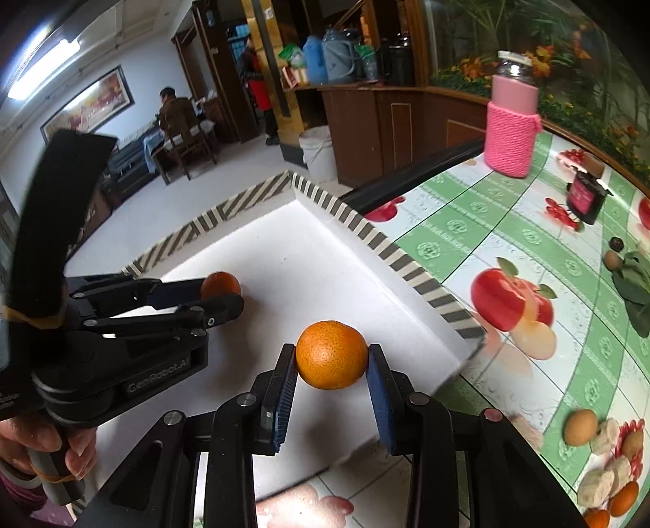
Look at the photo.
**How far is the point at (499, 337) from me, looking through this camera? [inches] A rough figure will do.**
That's 6 in.

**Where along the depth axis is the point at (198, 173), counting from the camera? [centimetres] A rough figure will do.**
Looks like 258 cm.

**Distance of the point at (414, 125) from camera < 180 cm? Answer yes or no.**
yes

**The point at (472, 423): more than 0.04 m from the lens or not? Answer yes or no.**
yes

